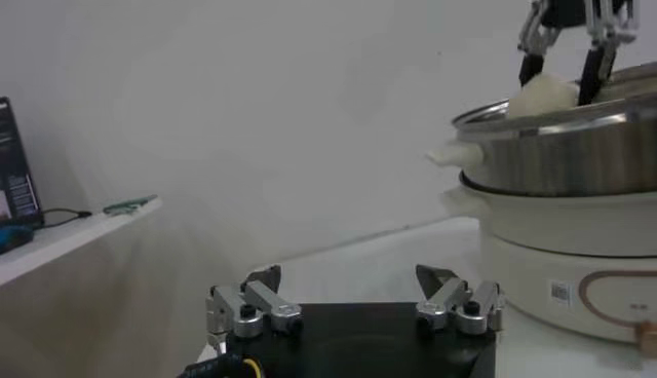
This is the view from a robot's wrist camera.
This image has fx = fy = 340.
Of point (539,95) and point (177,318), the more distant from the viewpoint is point (177,318).
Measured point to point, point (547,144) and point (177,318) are 83.2 centimetres apart.
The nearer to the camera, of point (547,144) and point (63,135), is point (547,144).
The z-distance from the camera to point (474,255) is 52.8 centimetres.
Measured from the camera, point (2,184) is 64.0 centimetres away.
